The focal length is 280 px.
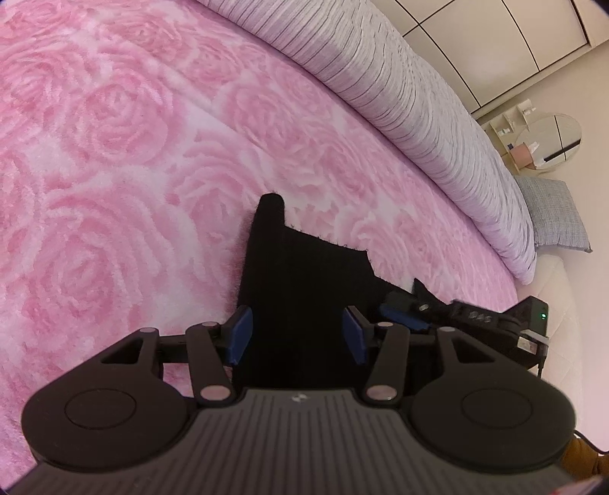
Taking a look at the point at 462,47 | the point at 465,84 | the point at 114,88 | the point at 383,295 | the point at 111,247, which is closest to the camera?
the point at 111,247

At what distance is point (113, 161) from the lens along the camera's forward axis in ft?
0.517

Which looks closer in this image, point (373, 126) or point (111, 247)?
point (111, 247)

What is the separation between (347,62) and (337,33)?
5.2 centimetres

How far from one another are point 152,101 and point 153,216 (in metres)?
0.108

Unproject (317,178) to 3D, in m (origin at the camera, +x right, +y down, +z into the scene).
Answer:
(0.018, -0.067, 0.294)

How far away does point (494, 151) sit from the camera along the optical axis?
2.521ft

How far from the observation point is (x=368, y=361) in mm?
102

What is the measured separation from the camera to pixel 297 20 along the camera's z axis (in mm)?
318

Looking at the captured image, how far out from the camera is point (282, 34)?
33.0 cm

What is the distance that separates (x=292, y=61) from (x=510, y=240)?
32.68 inches

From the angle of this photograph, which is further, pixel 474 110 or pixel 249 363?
pixel 474 110

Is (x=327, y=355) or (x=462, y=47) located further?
(x=462, y=47)

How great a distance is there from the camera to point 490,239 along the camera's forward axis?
0.733m

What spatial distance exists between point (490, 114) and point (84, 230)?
7.270 ft

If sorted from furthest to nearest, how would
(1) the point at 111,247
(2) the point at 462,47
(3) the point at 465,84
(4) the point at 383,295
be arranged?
(3) the point at 465,84 > (2) the point at 462,47 > (4) the point at 383,295 > (1) the point at 111,247

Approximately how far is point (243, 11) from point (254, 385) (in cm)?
44.6

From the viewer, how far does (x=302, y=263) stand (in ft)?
0.762

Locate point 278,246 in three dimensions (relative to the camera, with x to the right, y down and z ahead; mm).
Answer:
(-17, 4, 215)

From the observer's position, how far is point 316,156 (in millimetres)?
307

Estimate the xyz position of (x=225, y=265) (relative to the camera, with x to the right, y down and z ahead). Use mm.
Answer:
(-52, 17, 191)

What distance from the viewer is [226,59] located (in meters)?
0.271

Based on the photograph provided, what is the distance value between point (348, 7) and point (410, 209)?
0.374 metres
